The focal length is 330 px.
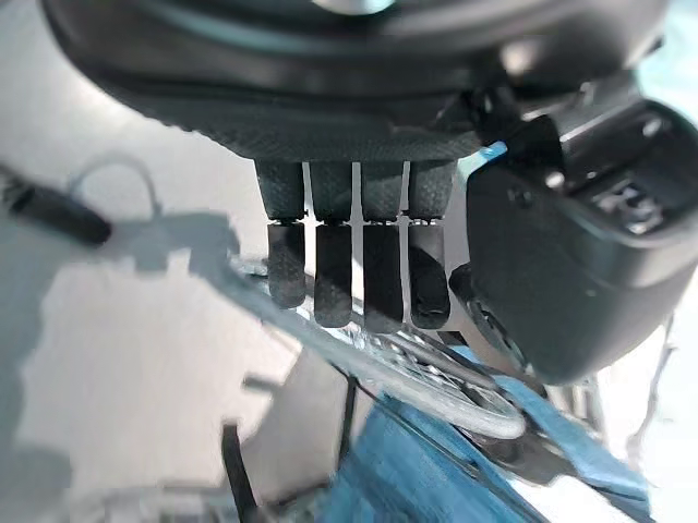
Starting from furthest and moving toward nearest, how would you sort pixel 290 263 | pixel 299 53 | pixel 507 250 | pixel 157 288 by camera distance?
pixel 157 288 > pixel 290 263 > pixel 507 250 > pixel 299 53

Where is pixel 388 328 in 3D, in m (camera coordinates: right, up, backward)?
(0.010, -0.021, -0.128)

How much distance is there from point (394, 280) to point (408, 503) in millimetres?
375

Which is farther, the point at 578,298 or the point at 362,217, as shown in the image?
the point at 362,217

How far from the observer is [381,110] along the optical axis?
2.28 inches

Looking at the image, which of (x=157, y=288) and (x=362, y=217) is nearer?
(x=362, y=217)

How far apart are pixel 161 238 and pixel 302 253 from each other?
503 mm

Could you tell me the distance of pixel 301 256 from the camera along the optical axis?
13.0cm

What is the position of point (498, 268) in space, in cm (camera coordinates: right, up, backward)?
(3.1, 0.1, -7.5)

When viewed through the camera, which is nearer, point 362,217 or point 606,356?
point 606,356

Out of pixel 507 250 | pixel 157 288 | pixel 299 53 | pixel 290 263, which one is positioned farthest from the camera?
pixel 157 288

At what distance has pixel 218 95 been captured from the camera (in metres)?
0.055

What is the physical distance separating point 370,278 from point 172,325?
0.542 metres

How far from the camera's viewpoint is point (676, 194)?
0.049 meters

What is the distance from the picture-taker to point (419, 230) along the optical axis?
13.0cm

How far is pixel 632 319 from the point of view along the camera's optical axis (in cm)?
5.7

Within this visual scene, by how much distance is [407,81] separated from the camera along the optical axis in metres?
0.051

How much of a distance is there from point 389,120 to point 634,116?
0.127ft

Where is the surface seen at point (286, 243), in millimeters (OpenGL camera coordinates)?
(-30, 12, -128)

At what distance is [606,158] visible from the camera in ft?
0.169

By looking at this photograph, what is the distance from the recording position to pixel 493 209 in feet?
0.221

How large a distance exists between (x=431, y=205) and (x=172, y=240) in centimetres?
53.5
